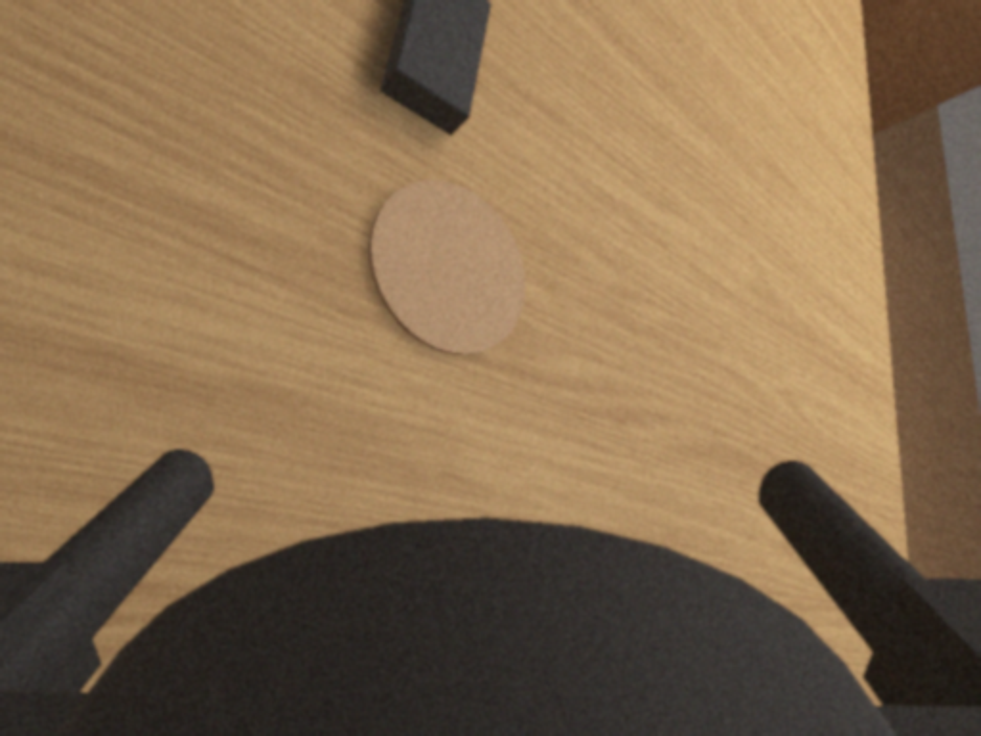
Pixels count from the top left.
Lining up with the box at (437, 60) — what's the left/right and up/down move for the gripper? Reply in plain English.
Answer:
2.8 cm to the left and 10.7 cm up.
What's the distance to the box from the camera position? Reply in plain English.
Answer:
Its depth is about 27.7 cm.
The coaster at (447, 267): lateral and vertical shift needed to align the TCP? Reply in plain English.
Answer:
Go 2.3 cm to the left and 0.5 cm up.
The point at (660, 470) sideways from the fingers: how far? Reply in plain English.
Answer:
Estimate: 11.8 cm to the right.
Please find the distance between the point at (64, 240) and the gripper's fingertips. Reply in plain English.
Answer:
Something like 18.7 cm.
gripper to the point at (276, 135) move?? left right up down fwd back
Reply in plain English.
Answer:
Roughly 9.9 cm to the left, 6.9 cm up and 17.5 cm forward.
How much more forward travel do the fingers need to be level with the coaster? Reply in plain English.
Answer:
19.2 cm in the pointing direction.
